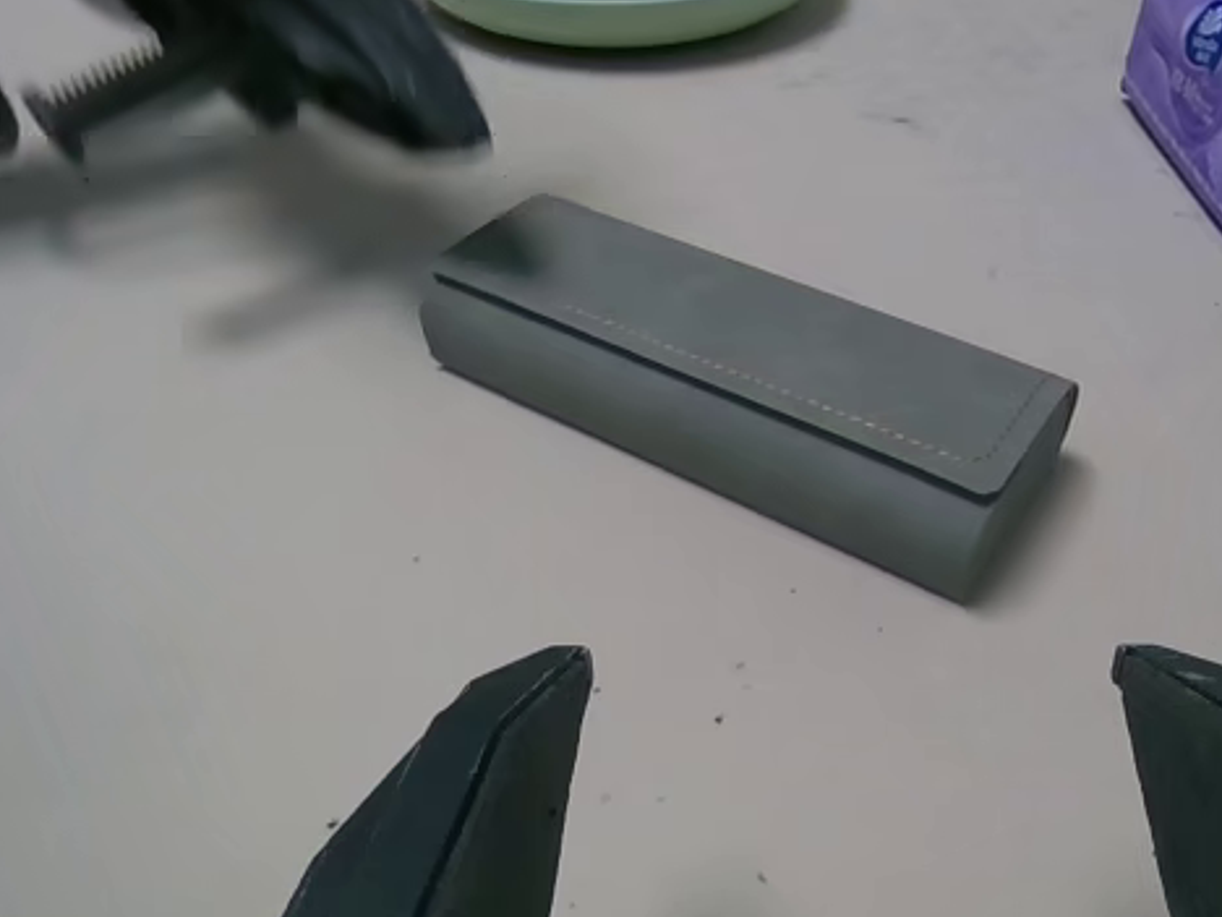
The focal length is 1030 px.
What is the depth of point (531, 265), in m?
0.253
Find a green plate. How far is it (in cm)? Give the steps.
Location: (539, 19)
Edge pixels: (439, 7), (787, 7)
Apparent size = 787 - 439 = 348 px
Actual size ≈ 14.0 cm
Distance = focal length · actual size / apparent size = 1030 · 14.0 / 348 = 41.4 cm
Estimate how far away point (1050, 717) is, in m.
0.196
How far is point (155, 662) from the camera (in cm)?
19.5
